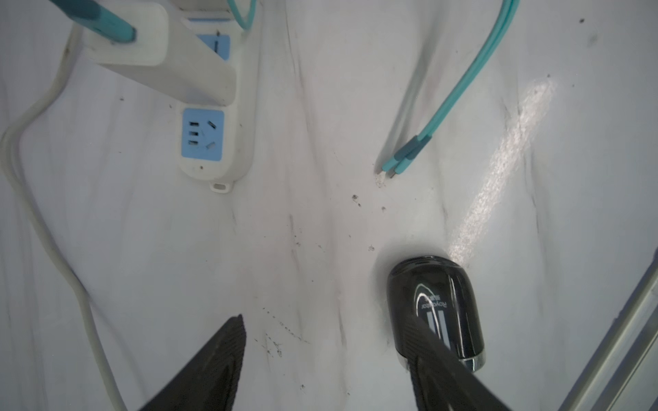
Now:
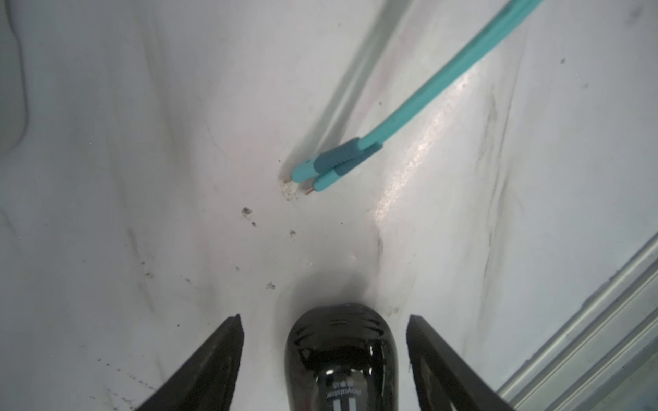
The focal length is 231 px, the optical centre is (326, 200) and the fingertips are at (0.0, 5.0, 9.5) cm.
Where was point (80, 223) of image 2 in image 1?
[266, 213]
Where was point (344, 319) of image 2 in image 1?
[426, 260]
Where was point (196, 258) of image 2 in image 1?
[325, 230]
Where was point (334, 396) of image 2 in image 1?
[427, 308]
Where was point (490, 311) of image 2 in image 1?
[554, 265]
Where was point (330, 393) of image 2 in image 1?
[424, 305]
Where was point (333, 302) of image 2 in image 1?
[416, 256]
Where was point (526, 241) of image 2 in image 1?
[567, 200]
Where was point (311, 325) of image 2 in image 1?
[402, 265]
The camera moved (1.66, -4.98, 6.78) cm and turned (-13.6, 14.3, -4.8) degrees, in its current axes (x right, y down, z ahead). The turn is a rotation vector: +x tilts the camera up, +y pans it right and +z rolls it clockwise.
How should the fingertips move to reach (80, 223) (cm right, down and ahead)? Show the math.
Same point in image 1: (266, 213)
Lens distortion: small
Without the rotation = (266, 213) rotated by (13.6, -14.3, 4.8) degrees = (198, 147)
Parallax in x = 198 - 80 = 118 px
Pixels from centre = 198 - 326 = -128 px
Depth = (focal length · move right - pixels from centre · move ahead) / parallax = (231 · 1.66 - (-128) · 6.78) / 118 = (383.46 - (-867.84)) / 118 = 1251.3 / 118 = 10.6 cm
Right of the camera = (x - centre x) · depth / focal length = (80 - 326) · 10.6 / 231 = -11.3 cm
Down from the camera = (y - centre y) · depth / focal length = (223 - 200) · 10.6 / 231 = 1.1 cm
From the fingertips = (right, down, depth) - fingertips = (-11.3, 1.1, 10.6) - (0.0, 5.0, 9.5) = (-11.3, -3.9, 1.1) cm
Would closing now pinch that exact spot? no
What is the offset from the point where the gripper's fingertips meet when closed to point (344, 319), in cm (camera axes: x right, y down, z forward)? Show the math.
Same point in image 1: (426, 260)
Lens distortion: small
Without the rotation = (426, 260) rotated by (13.6, -14.3, 4.8) degrees = (358, 207)
Parallax in y = 207 - 319 = -112 px
Pixels from centre = 207 - 200 = 7 px
Depth = (focal length · move down - pixels from centre · move ahead) / parallax = (231 · (-4.98) - 7 · 6.78) / (-112) = (-1150.38 - 47.46) / (-112) = -1197.84 / (-112) = 10.7 cm
Right of the camera ≈ 0.8 cm
Down from the camera ≈ 5.2 cm
From the fingertips = (right, down, depth) - fingertips = (0.8, 5.2, 10.7) - (0.0, 5.0, 9.5) = (0.8, 0.2, 1.2) cm
Would closing now pinch that exact spot? maybe
